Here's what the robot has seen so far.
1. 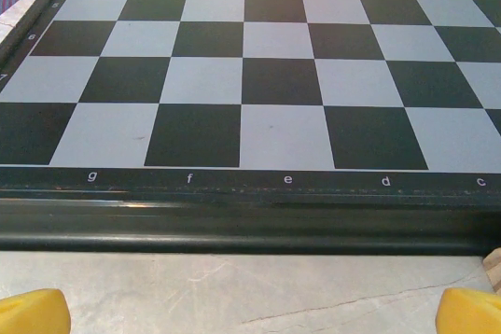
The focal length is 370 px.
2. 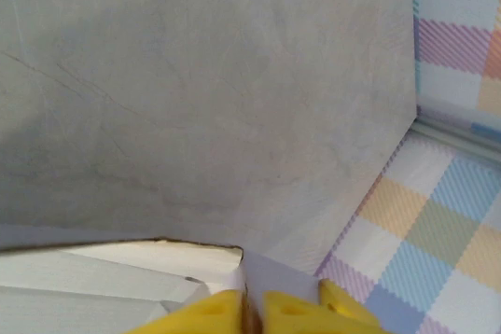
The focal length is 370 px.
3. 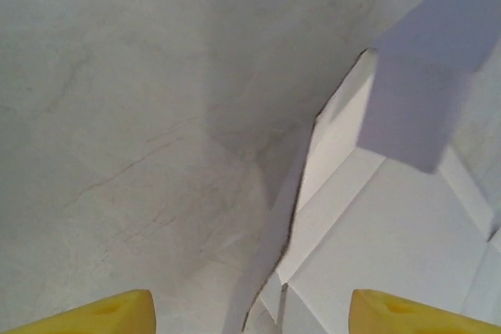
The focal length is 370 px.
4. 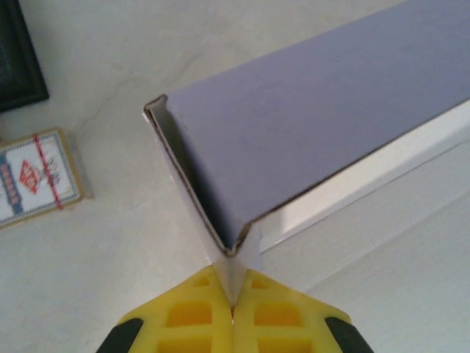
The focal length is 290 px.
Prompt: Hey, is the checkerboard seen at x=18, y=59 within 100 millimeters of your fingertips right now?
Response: no

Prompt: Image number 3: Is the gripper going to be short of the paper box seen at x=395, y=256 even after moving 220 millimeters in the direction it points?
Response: no

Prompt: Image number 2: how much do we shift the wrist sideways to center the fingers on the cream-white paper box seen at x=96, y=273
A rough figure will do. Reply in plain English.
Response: Measured left/right from the fingertips, the cream-white paper box seen at x=96, y=273 sits 101 millimeters left.

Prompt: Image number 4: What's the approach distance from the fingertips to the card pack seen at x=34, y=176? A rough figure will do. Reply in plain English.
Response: The approach-axis offset between the TCP and the card pack seen at x=34, y=176 is 120 millimeters.

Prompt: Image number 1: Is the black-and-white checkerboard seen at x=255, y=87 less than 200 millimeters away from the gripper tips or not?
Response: yes

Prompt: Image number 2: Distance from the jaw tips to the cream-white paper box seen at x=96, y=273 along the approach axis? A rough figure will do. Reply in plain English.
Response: The along-axis distance from the fingertips to the cream-white paper box seen at x=96, y=273 works out to 118 millimeters.

